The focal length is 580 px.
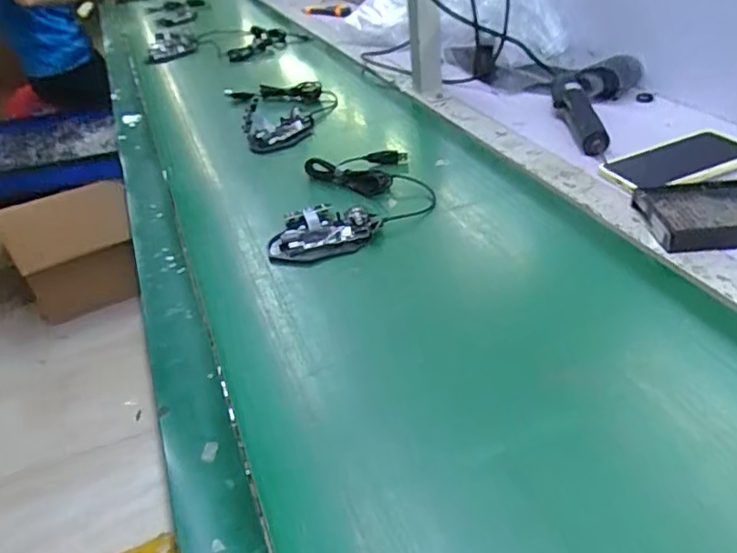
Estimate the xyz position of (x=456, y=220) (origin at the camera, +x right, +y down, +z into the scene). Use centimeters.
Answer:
(9.3, -5.9, 60.6)

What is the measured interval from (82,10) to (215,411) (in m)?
1.57

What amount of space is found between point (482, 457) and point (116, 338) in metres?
1.50

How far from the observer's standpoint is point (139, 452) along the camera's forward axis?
4.255 ft

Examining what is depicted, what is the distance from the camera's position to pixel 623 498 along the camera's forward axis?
339 millimetres

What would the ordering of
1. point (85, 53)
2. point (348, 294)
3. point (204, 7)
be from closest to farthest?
point (348, 294) < point (204, 7) < point (85, 53)

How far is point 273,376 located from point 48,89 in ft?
6.74

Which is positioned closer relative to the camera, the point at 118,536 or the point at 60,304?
the point at 118,536

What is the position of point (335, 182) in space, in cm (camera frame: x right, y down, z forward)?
(-4.1, -11.5, 70.6)

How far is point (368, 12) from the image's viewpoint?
1.07 m

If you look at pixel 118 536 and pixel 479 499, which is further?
pixel 118 536

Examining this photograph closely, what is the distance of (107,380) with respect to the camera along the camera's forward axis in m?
1.48

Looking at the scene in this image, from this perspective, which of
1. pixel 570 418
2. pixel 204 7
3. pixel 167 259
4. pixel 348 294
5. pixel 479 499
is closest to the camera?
pixel 479 499

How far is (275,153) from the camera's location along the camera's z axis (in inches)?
31.36

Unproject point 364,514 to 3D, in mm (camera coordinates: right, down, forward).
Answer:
(-3, 148, 358)

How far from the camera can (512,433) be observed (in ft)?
1.25

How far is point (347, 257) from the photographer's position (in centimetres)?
57.5

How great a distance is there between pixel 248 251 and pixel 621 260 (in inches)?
14.29

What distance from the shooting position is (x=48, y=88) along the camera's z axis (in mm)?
2045

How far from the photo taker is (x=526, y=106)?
0.83 m

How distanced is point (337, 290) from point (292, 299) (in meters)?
0.04

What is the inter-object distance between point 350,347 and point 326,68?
33.61 inches

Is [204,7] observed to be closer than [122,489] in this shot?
No
